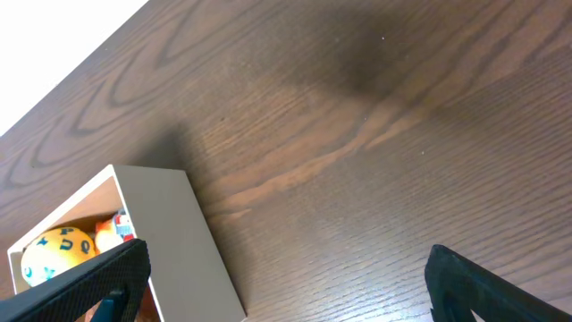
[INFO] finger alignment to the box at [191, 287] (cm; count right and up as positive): -8.5, -14.6
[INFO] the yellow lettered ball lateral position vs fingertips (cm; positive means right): -23.0
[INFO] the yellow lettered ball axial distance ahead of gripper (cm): 15.6
